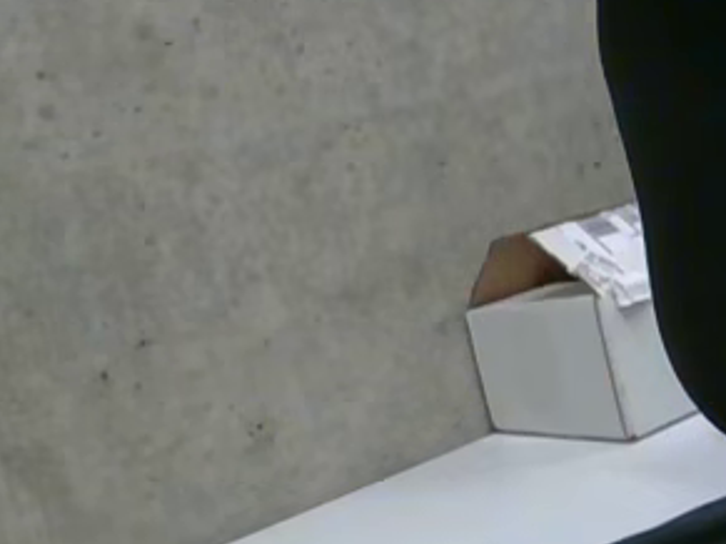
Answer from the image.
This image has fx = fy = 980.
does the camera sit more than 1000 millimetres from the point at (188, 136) No.
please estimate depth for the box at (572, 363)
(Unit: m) 0.798 metres.
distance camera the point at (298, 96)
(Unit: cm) 82.5 centimetres.
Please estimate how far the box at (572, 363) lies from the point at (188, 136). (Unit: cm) 35.1 centimetres.
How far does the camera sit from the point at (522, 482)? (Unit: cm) 72.7 centimetres.
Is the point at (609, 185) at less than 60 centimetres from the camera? No.
